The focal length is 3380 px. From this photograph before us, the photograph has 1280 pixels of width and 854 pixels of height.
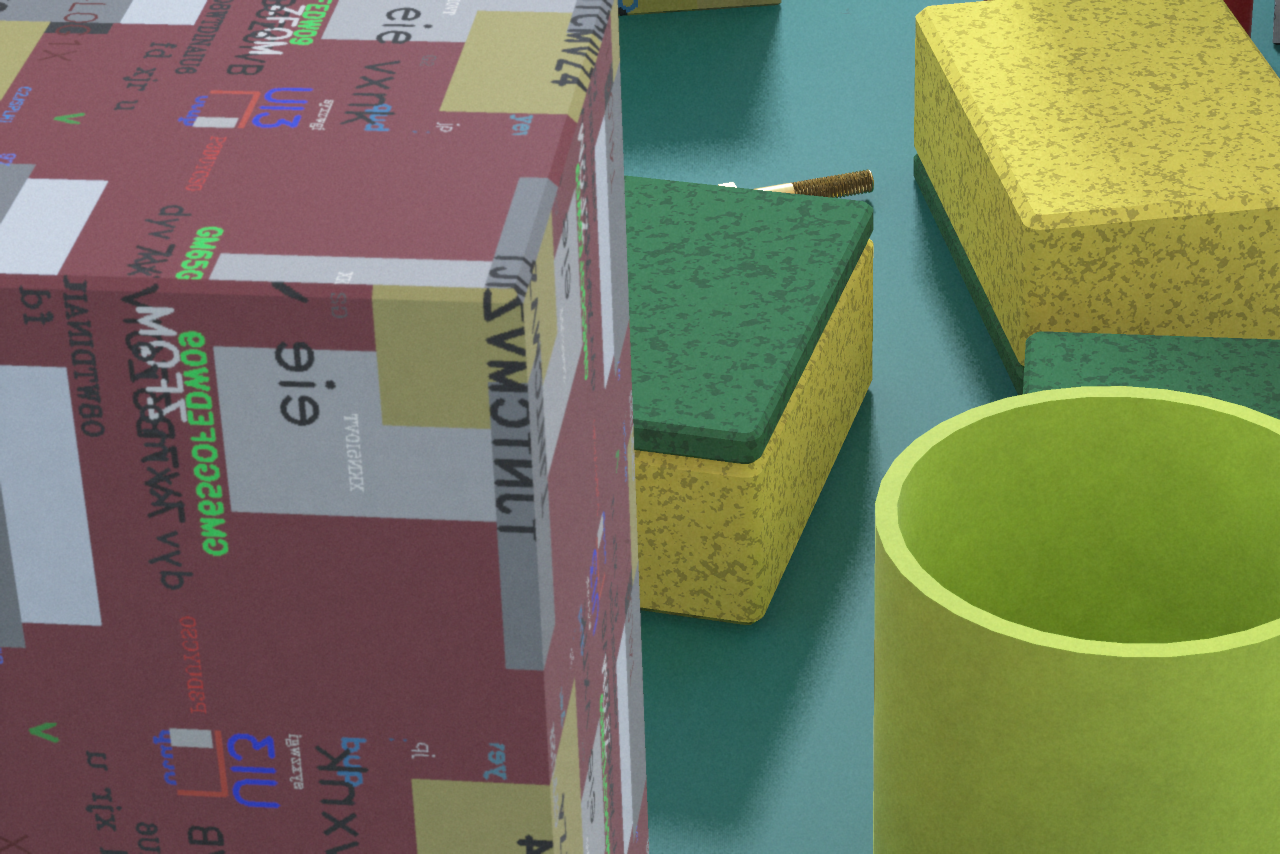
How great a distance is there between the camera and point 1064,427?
0.487 m

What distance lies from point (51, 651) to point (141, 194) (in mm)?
38

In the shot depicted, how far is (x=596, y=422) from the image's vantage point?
29.6 cm

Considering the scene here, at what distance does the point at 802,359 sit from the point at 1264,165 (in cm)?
10.8

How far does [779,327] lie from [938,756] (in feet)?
0.467

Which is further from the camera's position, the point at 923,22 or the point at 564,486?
the point at 923,22

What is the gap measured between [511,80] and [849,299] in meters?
0.329

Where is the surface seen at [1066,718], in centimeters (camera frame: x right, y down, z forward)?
(5.5, 3.8, 43.7)

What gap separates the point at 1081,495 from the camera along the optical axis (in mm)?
493

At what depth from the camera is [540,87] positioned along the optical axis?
0.281 meters

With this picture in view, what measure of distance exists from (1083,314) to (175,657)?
1.220ft

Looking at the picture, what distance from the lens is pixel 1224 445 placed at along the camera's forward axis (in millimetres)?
483

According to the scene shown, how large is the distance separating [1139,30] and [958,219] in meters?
0.054

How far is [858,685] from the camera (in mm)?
557

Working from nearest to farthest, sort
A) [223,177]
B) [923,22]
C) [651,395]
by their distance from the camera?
[223,177] → [651,395] → [923,22]

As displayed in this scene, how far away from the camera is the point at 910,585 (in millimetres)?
446

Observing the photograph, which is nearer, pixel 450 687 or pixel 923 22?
pixel 450 687

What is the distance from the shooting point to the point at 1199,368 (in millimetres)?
592

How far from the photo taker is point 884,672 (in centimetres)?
46.3

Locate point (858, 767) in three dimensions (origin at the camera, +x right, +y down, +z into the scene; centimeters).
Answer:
(3.5, 5.4, 53.8)

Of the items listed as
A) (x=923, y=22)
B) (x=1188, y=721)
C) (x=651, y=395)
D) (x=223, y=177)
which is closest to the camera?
(x=223, y=177)

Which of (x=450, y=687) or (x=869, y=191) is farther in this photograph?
(x=869, y=191)

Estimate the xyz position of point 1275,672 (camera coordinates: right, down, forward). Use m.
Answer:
(0.082, 0.032, 0.436)
